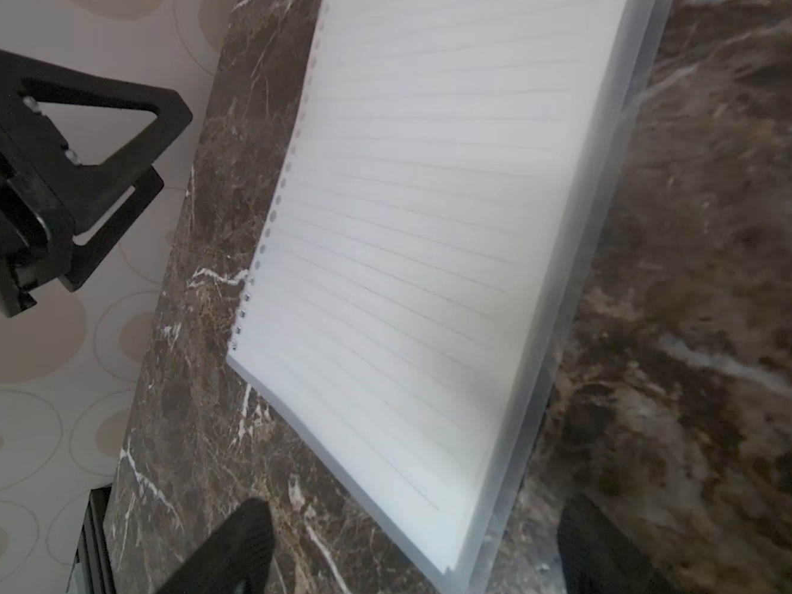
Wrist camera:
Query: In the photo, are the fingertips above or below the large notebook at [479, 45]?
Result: below
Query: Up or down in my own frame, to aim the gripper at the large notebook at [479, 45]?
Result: up
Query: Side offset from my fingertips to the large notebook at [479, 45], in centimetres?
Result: right by 2.4 centimetres
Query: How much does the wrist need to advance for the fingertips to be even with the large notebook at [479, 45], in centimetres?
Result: 11.5 centimetres
